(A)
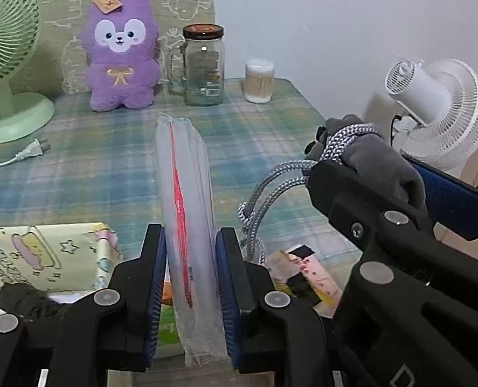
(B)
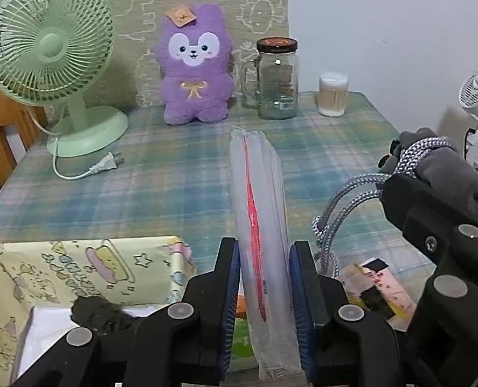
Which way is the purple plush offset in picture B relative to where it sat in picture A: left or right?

right

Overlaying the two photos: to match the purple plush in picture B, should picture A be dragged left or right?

right

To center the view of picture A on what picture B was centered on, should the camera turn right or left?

left

